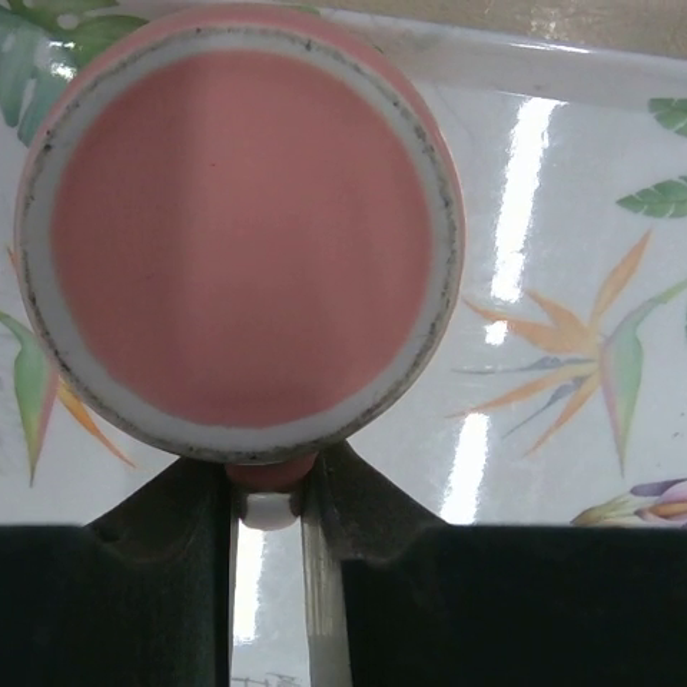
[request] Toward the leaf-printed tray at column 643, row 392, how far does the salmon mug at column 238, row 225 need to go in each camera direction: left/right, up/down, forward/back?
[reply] 123mm to the right, then 29mm down, then 117mm forward
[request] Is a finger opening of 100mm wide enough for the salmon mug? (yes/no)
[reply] yes
